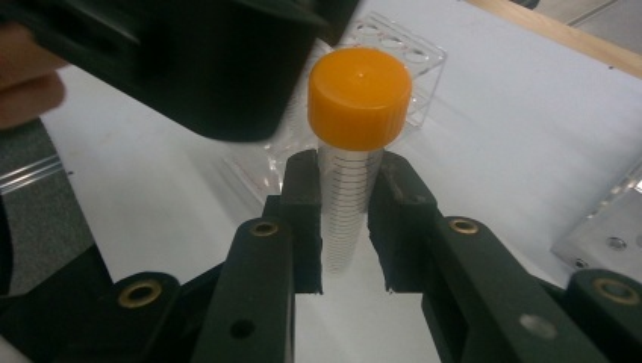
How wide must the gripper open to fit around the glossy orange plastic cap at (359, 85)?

about 0.7 inches

